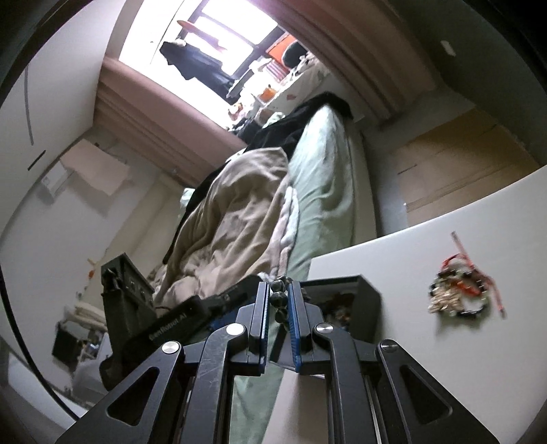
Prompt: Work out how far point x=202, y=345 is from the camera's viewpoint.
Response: Roughly 6.9 cm.

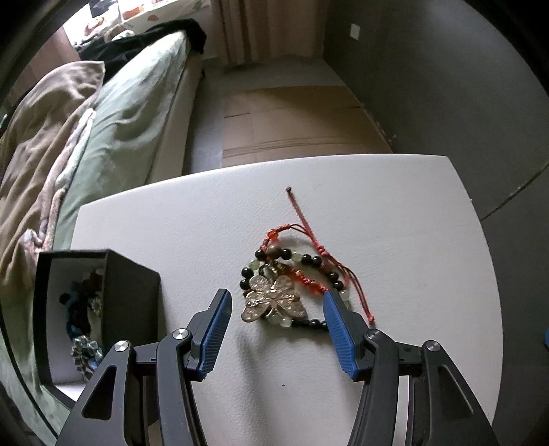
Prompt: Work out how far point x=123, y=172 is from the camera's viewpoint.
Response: Roughly 28.2 cm.

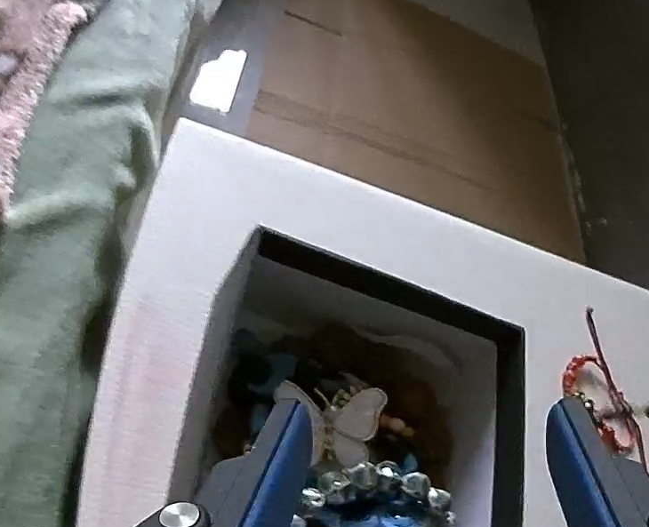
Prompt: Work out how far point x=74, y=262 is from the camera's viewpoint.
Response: Roughly 20.3 cm.

